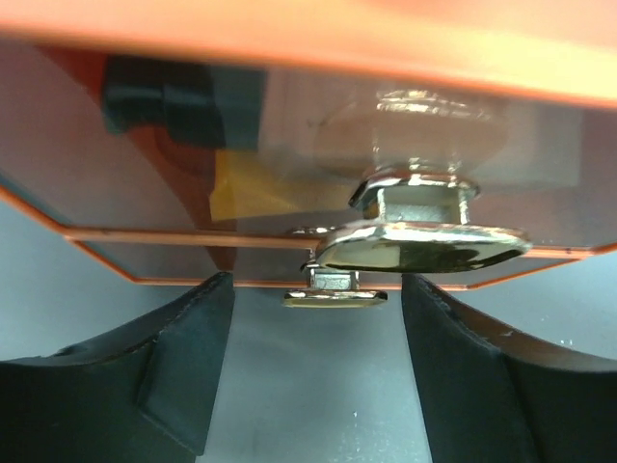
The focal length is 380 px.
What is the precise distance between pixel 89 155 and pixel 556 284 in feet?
0.753

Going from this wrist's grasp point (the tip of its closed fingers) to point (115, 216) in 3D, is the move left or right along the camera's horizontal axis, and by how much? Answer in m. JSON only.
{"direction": "left", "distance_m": 0.048}

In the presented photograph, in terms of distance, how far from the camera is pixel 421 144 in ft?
0.201

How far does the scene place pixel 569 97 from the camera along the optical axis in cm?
5.0

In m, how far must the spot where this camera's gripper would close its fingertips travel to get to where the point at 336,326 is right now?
0.040

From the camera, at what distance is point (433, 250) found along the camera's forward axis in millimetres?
73

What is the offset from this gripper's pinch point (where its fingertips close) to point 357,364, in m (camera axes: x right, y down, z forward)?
(0.019, 0.042, 0.026)

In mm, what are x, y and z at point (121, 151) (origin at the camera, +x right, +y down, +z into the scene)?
(-32, -13, 62)

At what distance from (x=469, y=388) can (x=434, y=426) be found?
1.32 inches

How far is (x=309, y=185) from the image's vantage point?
0.248 ft

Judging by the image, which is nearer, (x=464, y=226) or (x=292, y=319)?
(x=464, y=226)

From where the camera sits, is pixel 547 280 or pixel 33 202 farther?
pixel 547 280

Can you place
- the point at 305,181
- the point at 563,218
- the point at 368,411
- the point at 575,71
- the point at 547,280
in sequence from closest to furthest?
the point at 575,71, the point at 305,181, the point at 563,218, the point at 368,411, the point at 547,280

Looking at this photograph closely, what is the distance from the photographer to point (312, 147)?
0.204ft

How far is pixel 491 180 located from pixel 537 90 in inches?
1.03

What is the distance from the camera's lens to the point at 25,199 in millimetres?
78

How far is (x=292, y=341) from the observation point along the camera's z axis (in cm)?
17.3

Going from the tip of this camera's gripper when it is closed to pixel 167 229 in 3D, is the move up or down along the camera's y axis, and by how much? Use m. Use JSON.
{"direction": "up", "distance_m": 0.020}

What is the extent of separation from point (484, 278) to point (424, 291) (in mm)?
64

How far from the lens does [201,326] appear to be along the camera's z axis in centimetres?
10.8

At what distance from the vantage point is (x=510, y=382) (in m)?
0.063

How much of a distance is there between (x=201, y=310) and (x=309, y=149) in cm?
6.7

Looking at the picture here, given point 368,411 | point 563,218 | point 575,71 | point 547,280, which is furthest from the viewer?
point 547,280

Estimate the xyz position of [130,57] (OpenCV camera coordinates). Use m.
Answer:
(-0.021, -0.020, 0.043)

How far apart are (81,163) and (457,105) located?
62mm

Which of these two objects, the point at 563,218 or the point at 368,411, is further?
the point at 368,411

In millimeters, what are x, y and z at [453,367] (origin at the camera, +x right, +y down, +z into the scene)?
(34, 32, 90)
